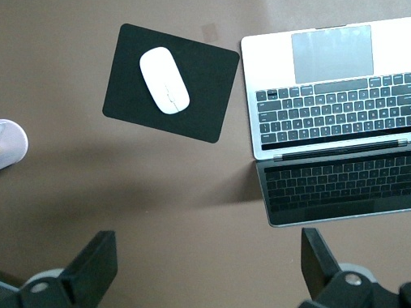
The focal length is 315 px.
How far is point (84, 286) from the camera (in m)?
0.117
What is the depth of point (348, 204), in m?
0.377
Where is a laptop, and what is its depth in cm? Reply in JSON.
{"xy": [333, 94], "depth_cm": 53.4}
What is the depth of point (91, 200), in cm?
56.0
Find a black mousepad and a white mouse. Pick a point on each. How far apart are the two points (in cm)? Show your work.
Black mousepad: at (210, 90), depth: about 53.7 cm
White mouse: at (165, 79), depth: about 51.3 cm
Offset across the image: about 7.3 cm
Depth offset = 53.7 - 51.3 = 2.4 cm
Straight-line distance = sqrt(offset across the image^2 + depth offset^2) = sqrt(7.3^2 + 2.4^2) = 7.7 cm
